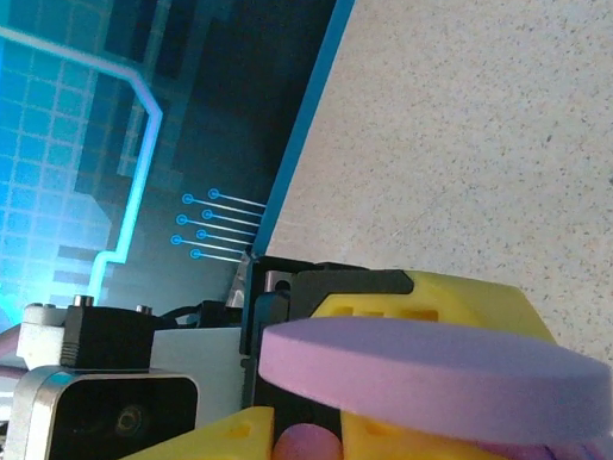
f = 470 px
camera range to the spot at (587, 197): 13in.
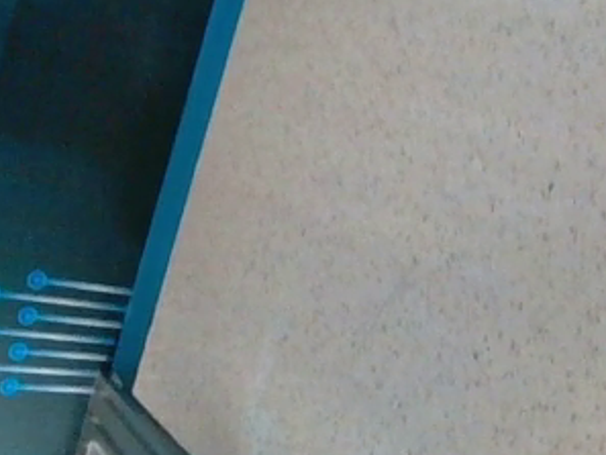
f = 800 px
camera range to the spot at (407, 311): 20in.
